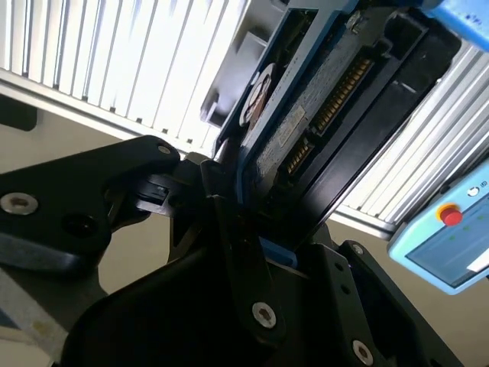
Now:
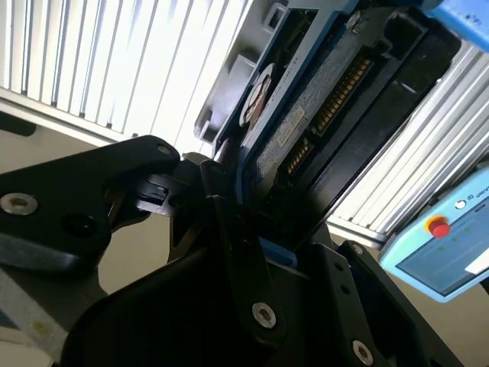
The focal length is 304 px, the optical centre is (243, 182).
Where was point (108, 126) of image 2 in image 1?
[112, 110]
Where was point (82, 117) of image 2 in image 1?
[85, 100]
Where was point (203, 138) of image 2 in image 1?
[210, 120]
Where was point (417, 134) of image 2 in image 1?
[429, 118]
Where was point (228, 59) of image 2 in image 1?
[235, 39]
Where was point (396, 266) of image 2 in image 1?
[405, 256]
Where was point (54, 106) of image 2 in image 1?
[56, 89]
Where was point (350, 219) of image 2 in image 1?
[358, 208]
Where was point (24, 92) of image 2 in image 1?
[25, 74]
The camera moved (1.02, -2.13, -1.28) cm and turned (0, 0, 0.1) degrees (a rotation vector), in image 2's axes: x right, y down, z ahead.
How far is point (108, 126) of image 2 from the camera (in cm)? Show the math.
Same point in image 1: (112, 110)
Lens distortion: small
Without the rotation = (112, 110) rotated by (0, 0, -0.1) degrees = (112, 110)
Disparity in y = 110 − 126 = -16 px
Pixels from centre = 110 − 182 = -72 px
Depth = (focal length × move down − pixels from centre × move ahead) ÷ disparity = (304 × (-2.13) − (-72) × (-1.28)) ÷ (-16) = (-647.52 − 92.16) ÷ (-16) = -739.68 ÷ (-16) = 46.2 cm
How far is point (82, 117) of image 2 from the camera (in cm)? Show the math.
Same point in image 1: (85, 100)
Lens distortion: small
Without the rotation = (85, 100) rotated by (0, 0, -0.1) degrees = (85, 100)
Disparity in y = 100 − 117 = -17 px
Pixels from centre = 100 − 182 = -82 px
Depth = (focal length × move down − pixels from centre × move ahead) ÷ disparity = (304 × (-2.13) − (-82) × (-1.28)) ÷ (-17) = (-647.52 − 104.96) ÷ (-17) = -752.48 ÷ (-17) = 44.3 cm
